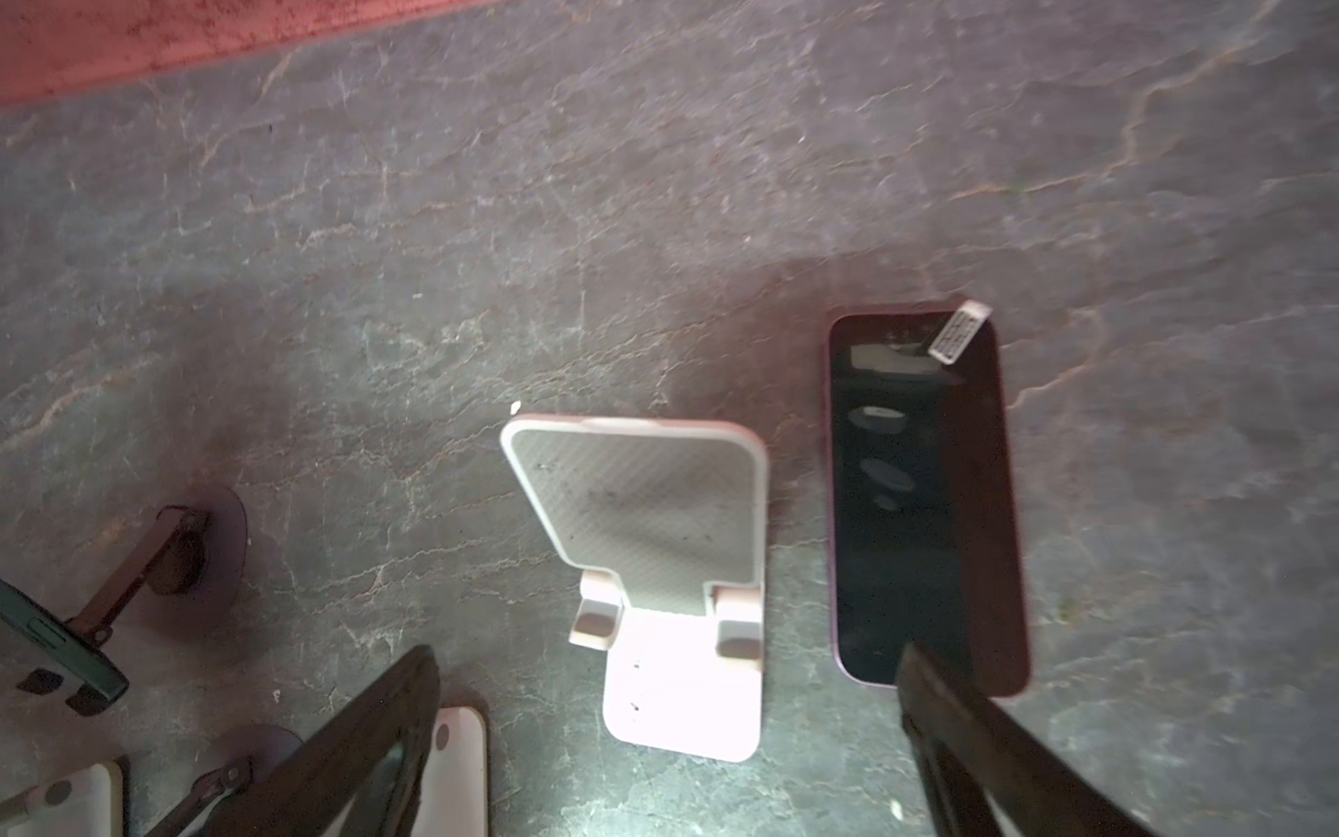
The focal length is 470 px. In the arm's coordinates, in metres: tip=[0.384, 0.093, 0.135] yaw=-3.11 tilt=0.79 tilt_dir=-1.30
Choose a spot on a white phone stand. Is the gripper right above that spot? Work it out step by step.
White phone stand: at (648, 495)
Spot straight below the gripper: (707, 626)
Gap right in the image ~ -0.006 m
Gap up in the image ~ 0.036 m
Image right, in the arm's axes = (cos(yaw), sin(yaw)) = (cos(-3.11), sin(-3.11)) = (-1.000, -0.032)
Image up, in the arm's axes = (-sin(yaw), cos(yaw)) = (0.032, -1.000)
Move = gap right * image right + gap up * image up = -0.006 * (-1.000, -0.032) + 0.036 * (0.032, -1.000) = (0.007, -0.036) m
New position = tip + move = (0.384, 0.093) + (0.007, -0.036) = (0.391, 0.057) m
Distance to move = sqrt(0.007**2 + (-0.036)**2) = 0.037 m
Lined up (within 0.02 m)? 0.037 >= 0.02, so no
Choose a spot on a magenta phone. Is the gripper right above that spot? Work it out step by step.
Magenta phone: at (923, 562)
Spot straight below the gripper: (707, 626)
Gap right in the image ~ 0.083 m
Gap up in the image ~ 0.019 m
Image right, in the arm's axes = (cos(yaw), sin(yaw)) = (cos(-3.11), sin(-3.11)) = (-1.000, -0.032)
Image up, in the arm's axes = (-sin(yaw), cos(yaw)) = (0.032, -1.000)
Move = gap right * image right + gap up * image up = 0.083 * (-1.000, -0.032) + 0.019 * (0.032, -1.000) = (-0.082, -0.022) m
New position = tip + move = (0.384, 0.093) + (-0.082, -0.022) = (0.302, 0.071) m
Distance to move = sqrt((-0.082)**2 + (-0.022)**2) = 0.085 m
Lined up (within 0.02 m)? 0.085 >= 0.02, so no
